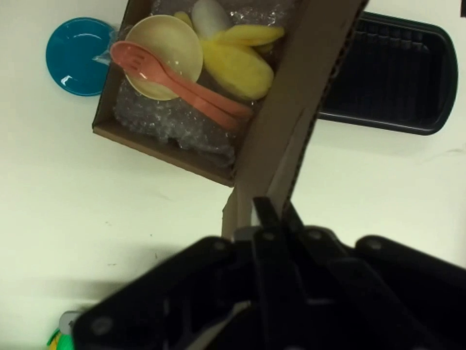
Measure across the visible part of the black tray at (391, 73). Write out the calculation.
Real span ≈ 15.3 cm
Opposite edges: (383, 128), (404, 19)
Span in pixels = √((404 - 383)² + (128 - 19)²) = 111 px
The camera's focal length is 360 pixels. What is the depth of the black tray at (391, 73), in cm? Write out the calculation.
Depth = focal length · real span / span in pixels = 360 · 15.3 / 111 = 49.6 cm
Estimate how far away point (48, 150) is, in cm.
45.6
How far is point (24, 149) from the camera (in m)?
0.453
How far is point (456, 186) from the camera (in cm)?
51.1
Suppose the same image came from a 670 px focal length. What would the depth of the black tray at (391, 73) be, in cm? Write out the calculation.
Depth = focal length · real span / span in pixels = 670 · 15.3 / 111 = 92.4 cm
